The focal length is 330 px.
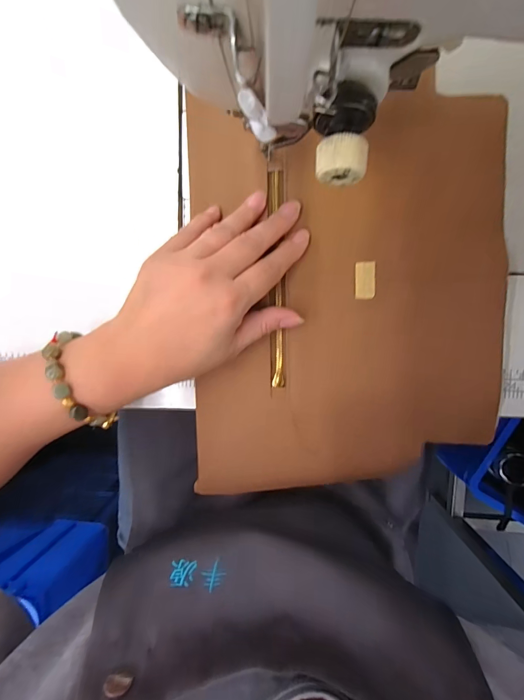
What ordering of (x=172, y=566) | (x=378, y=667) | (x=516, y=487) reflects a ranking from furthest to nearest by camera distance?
(x=516, y=487), (x=172, y=566), (x=378, y=667)

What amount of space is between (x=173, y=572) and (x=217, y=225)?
0.244 meters

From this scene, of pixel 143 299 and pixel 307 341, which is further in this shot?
pixel 307 341

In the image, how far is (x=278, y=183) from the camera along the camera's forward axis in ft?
0.826

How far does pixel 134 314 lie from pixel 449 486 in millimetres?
981

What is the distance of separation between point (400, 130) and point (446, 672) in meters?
0.349

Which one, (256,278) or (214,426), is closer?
(256,278)

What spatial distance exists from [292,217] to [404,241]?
87 millimetres

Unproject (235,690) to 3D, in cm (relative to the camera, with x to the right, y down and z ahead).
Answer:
(-1.5, 19.5, 18.5)

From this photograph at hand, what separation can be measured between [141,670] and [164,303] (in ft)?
0.694

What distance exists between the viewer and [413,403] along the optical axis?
0.818 feet

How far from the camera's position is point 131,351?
0.714ft

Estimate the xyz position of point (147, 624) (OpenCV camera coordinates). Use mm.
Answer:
(-71, 169, 202)

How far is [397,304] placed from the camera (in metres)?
0.247

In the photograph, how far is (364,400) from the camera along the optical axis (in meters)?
0.254

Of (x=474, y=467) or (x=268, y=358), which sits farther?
(x=474, y=467)

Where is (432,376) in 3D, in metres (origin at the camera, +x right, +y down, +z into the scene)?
(0.130, 0.021, 0.246)

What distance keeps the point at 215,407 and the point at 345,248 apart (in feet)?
0.528

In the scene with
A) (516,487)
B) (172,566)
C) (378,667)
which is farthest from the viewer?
(516,487)

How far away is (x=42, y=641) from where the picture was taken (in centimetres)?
20.1

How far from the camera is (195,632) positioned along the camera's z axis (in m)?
0.202

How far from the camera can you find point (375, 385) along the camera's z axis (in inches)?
9.89

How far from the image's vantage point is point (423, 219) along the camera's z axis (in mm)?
245
